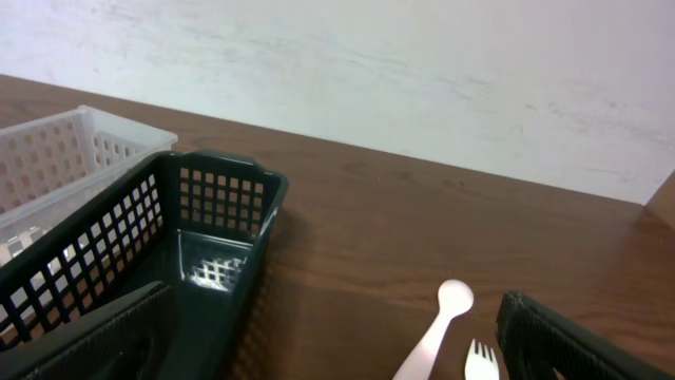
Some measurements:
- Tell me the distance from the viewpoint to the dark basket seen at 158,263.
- Around 31.4 centimeters.
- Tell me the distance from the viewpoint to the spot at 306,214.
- Around 42.1 centimeters.
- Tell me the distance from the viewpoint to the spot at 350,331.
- Around 29.0 centimeters.
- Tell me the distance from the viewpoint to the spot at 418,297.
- Around 33.7 centimeters.
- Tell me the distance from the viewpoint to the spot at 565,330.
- Around 7.1 centimeters.
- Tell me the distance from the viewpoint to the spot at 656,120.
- Around 55.4 centimeters.
